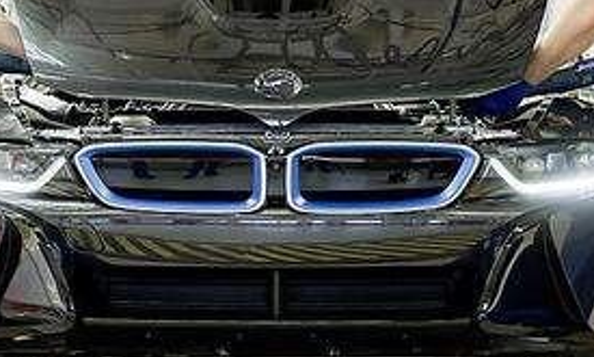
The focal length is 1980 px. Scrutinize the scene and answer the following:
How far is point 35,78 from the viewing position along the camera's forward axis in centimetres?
441

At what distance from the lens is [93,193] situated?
404 cm

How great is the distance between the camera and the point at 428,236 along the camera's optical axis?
399 centimetres

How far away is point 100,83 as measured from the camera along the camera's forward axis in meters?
4.24

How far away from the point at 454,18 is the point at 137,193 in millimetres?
893

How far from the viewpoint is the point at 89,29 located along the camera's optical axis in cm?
448

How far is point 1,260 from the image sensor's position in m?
4.06

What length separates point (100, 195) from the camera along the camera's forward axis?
404 cm

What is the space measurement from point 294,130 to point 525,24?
2.24 ft

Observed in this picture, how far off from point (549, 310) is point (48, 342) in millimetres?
1029

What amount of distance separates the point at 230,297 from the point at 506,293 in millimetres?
562

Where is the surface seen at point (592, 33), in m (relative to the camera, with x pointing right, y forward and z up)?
(0.64, 4.28, 0.31)

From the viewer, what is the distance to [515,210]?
158 inches

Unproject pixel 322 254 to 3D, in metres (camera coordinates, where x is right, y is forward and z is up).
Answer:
(0.05, 4.00, -0.15)

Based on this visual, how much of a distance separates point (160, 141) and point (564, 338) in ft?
3.04

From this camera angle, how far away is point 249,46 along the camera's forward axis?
4.40 m

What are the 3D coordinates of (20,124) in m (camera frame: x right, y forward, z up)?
(-0.59, 4.20, 0.11)

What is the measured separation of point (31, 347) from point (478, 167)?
39.2 inches
